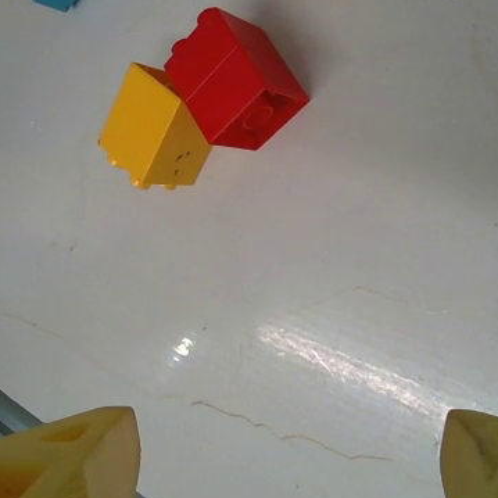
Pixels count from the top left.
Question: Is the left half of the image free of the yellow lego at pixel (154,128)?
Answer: no

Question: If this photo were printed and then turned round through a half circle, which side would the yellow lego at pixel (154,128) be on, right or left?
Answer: right

